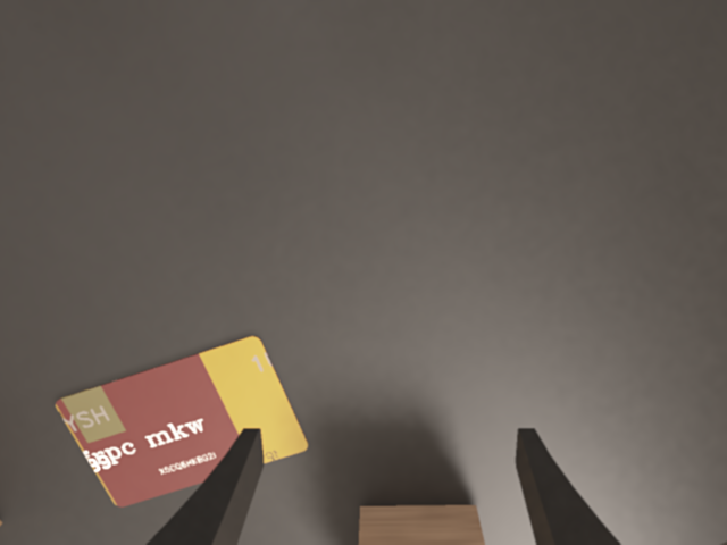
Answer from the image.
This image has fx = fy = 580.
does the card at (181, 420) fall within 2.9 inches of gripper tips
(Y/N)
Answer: N.
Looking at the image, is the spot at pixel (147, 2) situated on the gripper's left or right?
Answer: Left, as far as I can tell.
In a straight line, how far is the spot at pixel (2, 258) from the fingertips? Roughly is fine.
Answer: 6 inches from the fingertips.
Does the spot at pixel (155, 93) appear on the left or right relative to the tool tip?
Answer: Confirmed: left.
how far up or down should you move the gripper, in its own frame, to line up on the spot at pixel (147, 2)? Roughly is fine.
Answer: Roughly 4 inches up.
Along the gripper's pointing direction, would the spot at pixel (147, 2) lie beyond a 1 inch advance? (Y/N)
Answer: Y.
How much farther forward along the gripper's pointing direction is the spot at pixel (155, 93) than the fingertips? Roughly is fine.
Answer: 3 inches or so.
